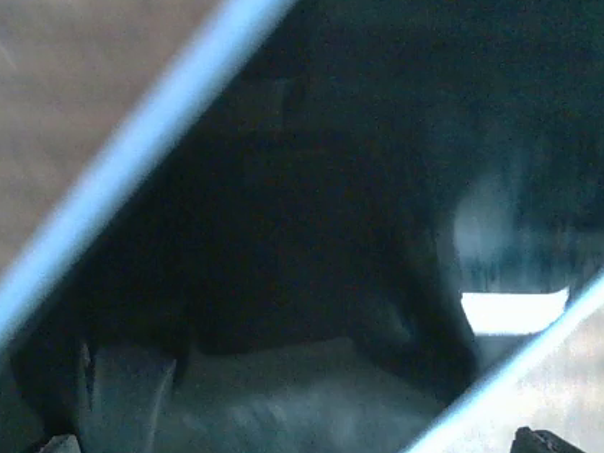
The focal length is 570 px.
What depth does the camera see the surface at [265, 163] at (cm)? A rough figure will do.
8

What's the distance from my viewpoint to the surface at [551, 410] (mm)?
127

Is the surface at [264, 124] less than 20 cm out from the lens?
yes

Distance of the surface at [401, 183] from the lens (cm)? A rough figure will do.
9

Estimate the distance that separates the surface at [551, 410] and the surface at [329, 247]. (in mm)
75

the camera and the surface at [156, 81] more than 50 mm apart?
yes

